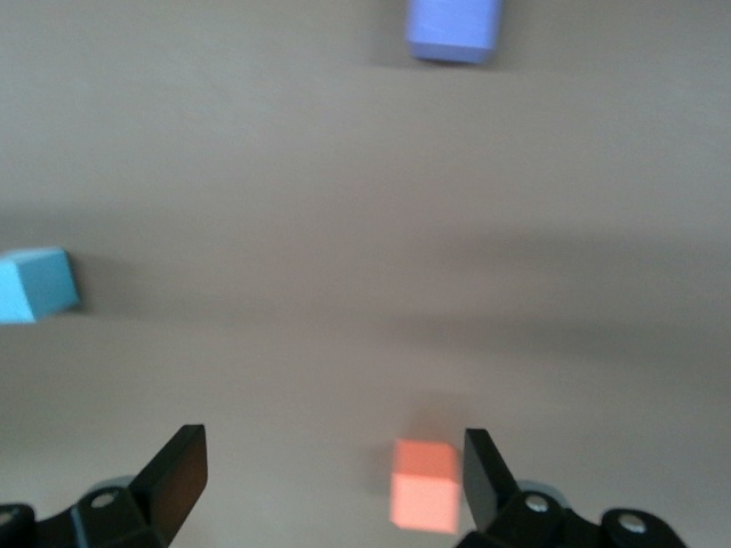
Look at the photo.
Distance from the claw tips to the purple block at x=454, y=30 is estimated at 11.7 inches.
The orange block at x=425, y=485 lies to the gripper's right.
Seen from the wrist camera, the blue block at x=37, y=284 is offset from the fingertips by 12.4 inches to the left.
Ignoring sideways offset, the orange block at x=425, y=485 is ahead of the fingertips along the gripper's pointing direction by 10.0 inches.
